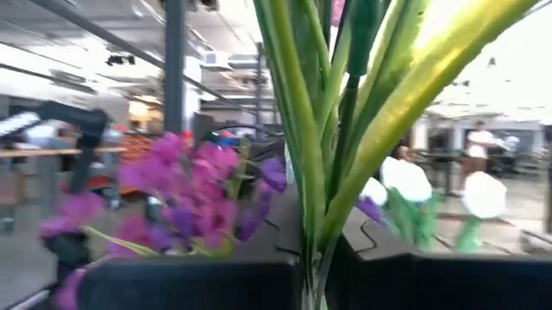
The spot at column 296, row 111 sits 3 in from the camera.
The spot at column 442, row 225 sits 152 in from the camera.
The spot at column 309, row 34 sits 3 in from the camera.
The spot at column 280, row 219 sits 3 in from the camera.
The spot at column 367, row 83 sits 3 in from the camera.
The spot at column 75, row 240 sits 24 in from the camera.
